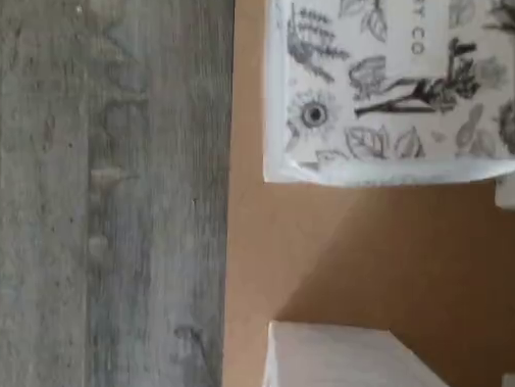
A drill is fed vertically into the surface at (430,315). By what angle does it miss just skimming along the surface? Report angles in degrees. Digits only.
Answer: 85
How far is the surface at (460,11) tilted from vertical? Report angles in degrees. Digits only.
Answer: 82
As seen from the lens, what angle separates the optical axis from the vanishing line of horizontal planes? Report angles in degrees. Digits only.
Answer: 87
